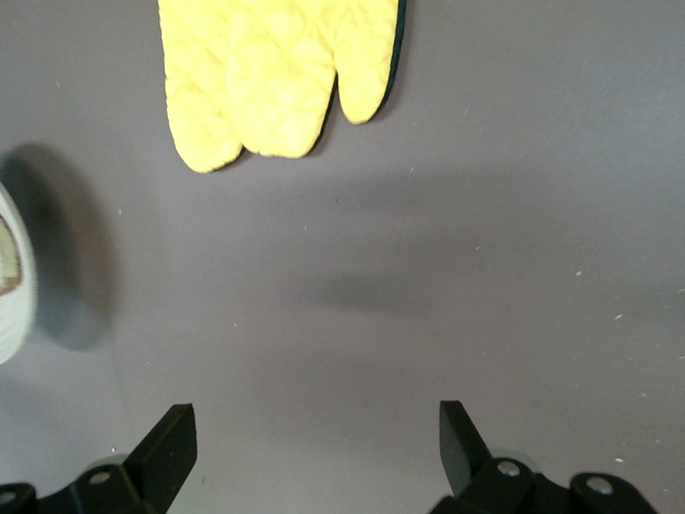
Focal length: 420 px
Query: Who's farther from the camera here, the point at (x=236, y=401) or the point at (x=316, y=129)?
Result: That's the point at (x=236, y=401).
Query: Who's farther from the camera here, the point at (x=324, y=165) or the point at (x=621, y=196)?
Result: That's the point at (x=324, y=165).
Query: Who's farther from the camera here, the point at (x=553, y=429) or the point at (x=273, y=432)?
Result: That's the point at (x=273, y=432).
Query: The point at (x=407, y=224) is how far from the camera in centimetres?
Result: Roughly 36.1 centimeters.
